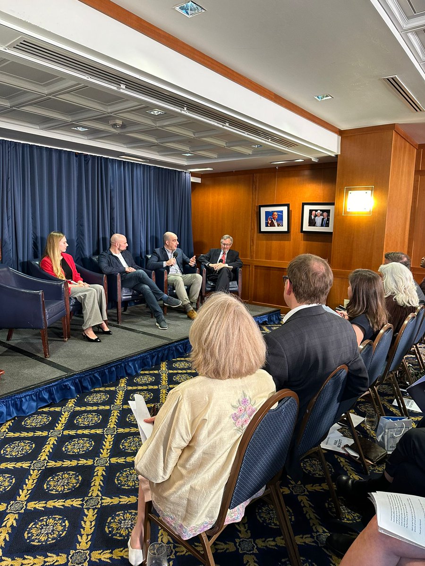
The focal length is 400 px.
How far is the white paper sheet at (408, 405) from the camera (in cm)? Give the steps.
Edges: (392, 402), (421, 412)
Real span ≈ 25.8 cm
Apparent span = sqrt((421 - 392)^2 + (412 - 402)^2) = 31 px
Distance from the camera = focal length * real span / apparent span = 400 * 25.8 / 31 = 332.9 cm
